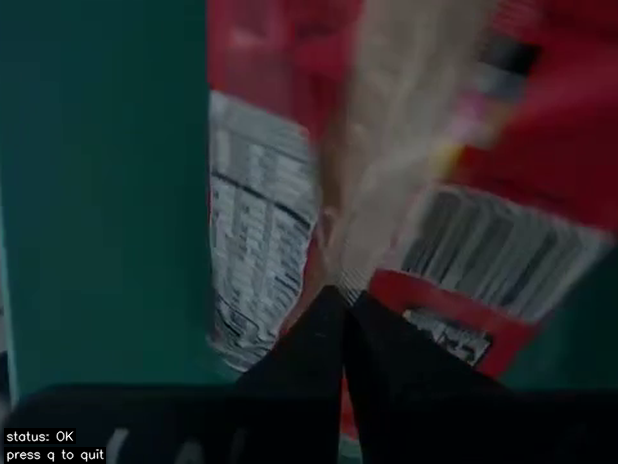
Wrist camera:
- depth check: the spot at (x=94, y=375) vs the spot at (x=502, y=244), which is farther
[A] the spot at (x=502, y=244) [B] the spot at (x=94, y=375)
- B
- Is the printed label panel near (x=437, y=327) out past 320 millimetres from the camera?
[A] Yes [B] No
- B
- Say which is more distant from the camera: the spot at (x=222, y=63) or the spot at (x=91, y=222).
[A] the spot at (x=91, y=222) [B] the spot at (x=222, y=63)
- A
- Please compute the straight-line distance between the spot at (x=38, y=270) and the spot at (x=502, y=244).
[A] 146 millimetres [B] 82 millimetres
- A
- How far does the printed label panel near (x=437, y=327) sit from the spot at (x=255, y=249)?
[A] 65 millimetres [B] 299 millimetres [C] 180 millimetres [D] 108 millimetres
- A
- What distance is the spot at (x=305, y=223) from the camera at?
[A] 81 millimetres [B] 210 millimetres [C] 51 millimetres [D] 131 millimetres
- D
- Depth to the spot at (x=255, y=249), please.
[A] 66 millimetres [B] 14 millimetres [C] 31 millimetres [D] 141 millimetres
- D
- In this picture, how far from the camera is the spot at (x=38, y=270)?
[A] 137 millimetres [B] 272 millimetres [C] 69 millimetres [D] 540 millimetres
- A
